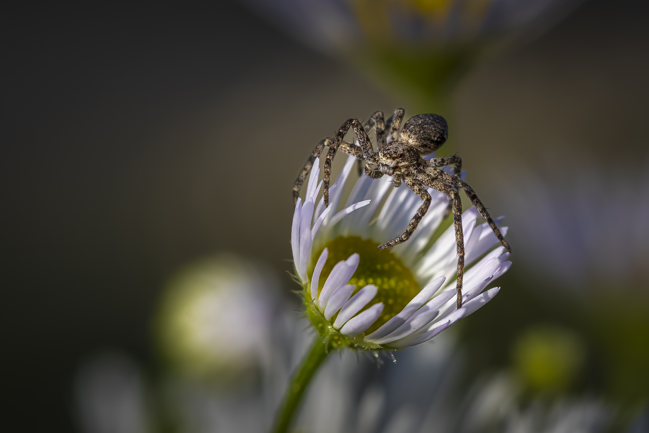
Roughly how far is the spider located at <406, 168> from the yellow flower center located at <371, 274> in the actual scene?
Answer:
0.4 inches
i need the depth for the white daisy petal located at <429, 331>
Answer:
1.8 inches
